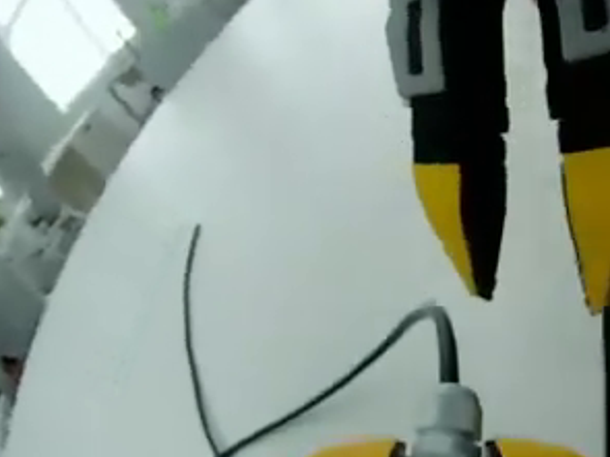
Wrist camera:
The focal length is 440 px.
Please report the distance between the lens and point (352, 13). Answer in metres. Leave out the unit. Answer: 0.86
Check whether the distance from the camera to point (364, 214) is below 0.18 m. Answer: No
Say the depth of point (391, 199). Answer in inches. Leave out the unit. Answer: 17
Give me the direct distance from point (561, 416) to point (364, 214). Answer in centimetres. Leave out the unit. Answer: 27
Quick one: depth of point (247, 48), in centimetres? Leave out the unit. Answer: 116
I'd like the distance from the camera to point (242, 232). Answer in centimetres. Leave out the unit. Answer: 56
